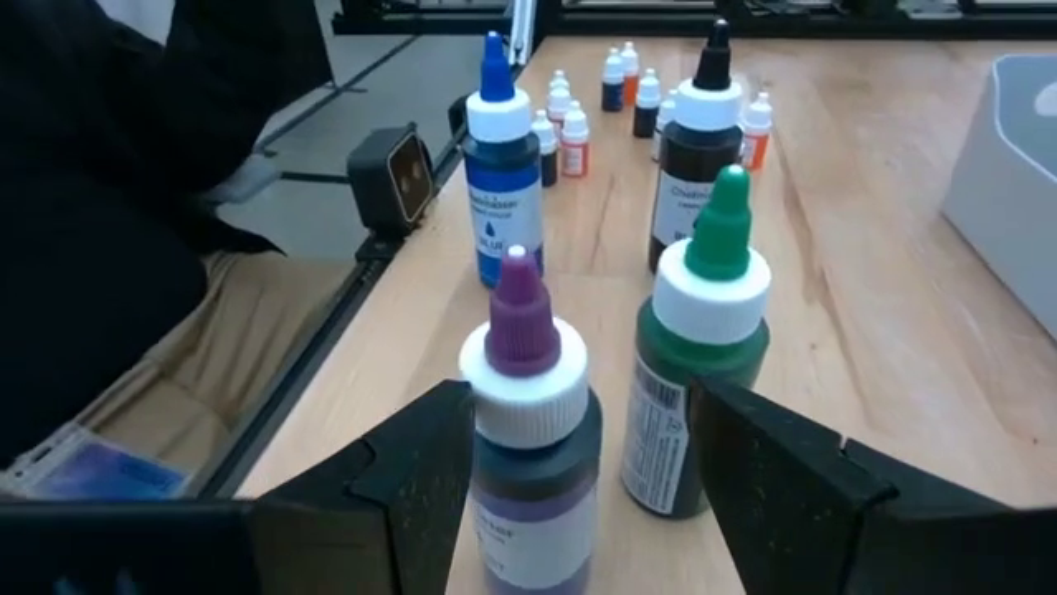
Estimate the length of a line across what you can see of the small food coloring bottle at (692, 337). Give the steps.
True size ~ 3.3 cm
Endpoints: (638, 316), (760, 364)
Size in the image = sqrt((760 - 638)**2 + (364 - 316)**2) = 131 px
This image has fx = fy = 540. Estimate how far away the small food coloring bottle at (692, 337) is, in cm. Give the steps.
Distance from the camera = focal length * true size / size in the image = 540 * 3.3 / 131 = 13.6 cm
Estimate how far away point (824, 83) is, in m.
0.489
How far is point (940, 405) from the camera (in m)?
0.214
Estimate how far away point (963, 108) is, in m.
0.433
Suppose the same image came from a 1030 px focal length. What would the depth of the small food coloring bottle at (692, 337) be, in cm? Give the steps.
Distance from the camera = focal length * true size / size in the image = 1030 * 3.3 / 131 = 25.9 cm
